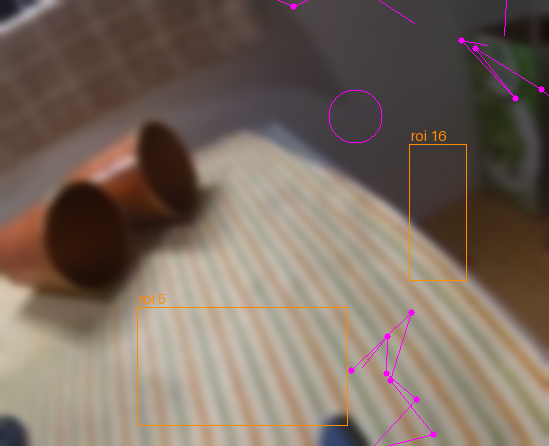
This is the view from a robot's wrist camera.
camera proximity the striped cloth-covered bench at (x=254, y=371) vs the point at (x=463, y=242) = the striped cloth-covered bench at (x=254, y=371)
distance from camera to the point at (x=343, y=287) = 0.213 m
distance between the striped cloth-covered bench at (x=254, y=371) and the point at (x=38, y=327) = 0.160 m
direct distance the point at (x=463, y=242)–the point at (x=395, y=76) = 0.234 m
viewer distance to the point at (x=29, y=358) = 0.229 m
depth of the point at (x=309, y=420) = 0.157 m
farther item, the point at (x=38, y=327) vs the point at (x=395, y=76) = the point at (x=395, y=76)
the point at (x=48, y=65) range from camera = 0.359 m
